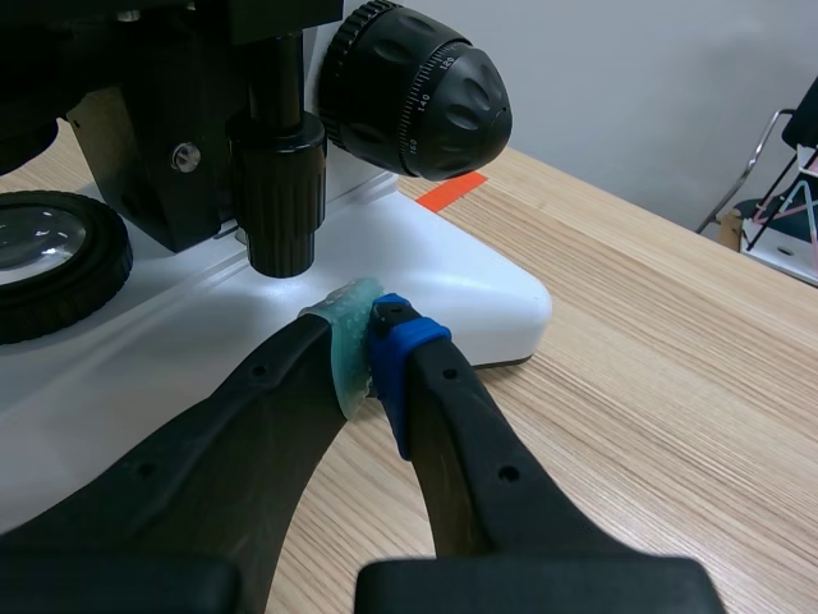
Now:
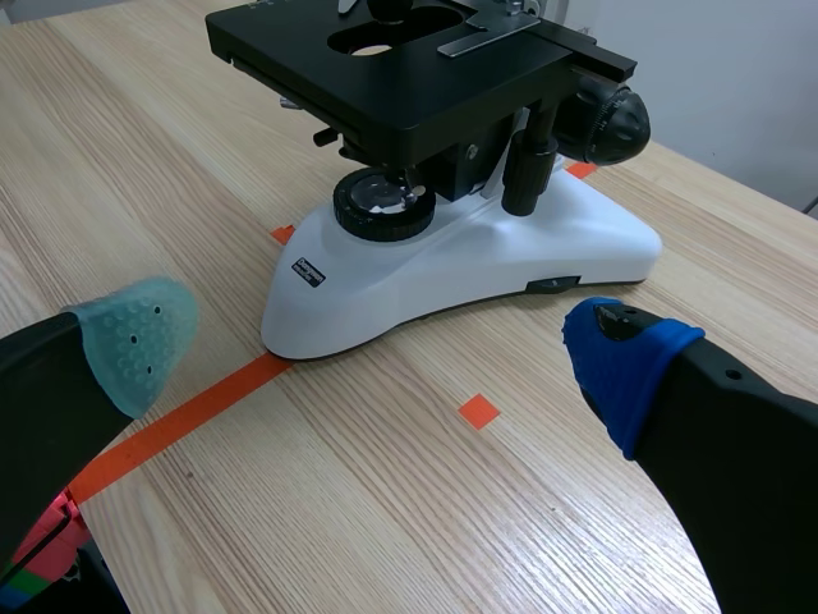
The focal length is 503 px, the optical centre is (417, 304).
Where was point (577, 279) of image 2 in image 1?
hidden
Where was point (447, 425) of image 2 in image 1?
out of view
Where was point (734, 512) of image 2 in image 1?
on the gripper
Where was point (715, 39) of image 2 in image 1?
[594, 67]
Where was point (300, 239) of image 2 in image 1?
out of view
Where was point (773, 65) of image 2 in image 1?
[651, 95]
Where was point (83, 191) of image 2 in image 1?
out of view
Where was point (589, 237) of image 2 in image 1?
[437, 298]
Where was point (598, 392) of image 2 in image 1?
on the gripper
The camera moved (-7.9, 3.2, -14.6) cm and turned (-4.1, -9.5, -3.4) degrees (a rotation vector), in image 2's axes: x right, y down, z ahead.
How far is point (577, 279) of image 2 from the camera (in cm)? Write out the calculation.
Match in image 1: hidden, so can't triangulate
Estimated depth ≈ 37.8 cm
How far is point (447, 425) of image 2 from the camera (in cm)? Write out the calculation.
Match in image 1: out of view, so can't triangulate
Estimated depth ≈ 31.2 cm
